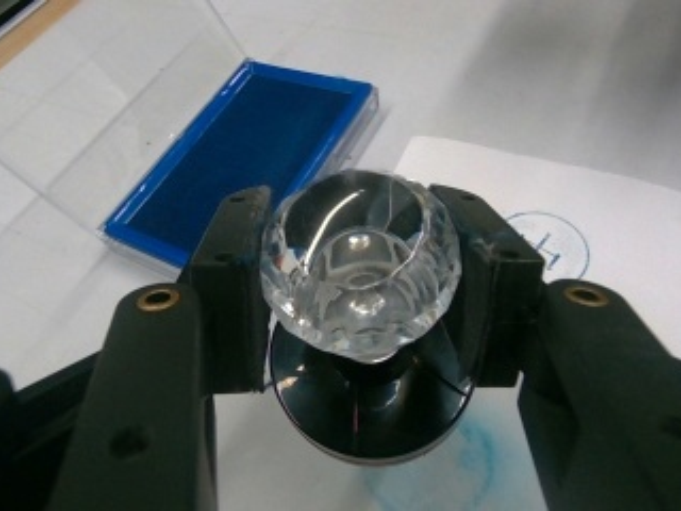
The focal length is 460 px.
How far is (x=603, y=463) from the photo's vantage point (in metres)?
0.058

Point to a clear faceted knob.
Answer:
(360,269)

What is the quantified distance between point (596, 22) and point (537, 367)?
0.267m

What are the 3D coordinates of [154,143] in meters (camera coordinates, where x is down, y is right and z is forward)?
(-0.067, -0.111, 0.272)

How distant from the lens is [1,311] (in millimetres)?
222

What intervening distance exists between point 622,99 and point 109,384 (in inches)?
10.38

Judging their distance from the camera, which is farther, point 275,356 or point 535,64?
point 535,64

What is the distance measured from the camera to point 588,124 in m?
0.229

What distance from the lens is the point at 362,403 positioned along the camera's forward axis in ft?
0.335

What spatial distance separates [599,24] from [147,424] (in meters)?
0.313

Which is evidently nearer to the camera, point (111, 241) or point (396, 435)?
point (396, 435)

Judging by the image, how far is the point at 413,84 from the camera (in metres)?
0.264

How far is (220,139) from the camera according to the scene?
0.795 feet

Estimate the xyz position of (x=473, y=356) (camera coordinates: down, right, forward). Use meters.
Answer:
(0.020, 0.026, 0.091)

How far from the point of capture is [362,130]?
24.7 cm

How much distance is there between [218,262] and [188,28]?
321 millimetres

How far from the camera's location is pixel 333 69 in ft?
0.927
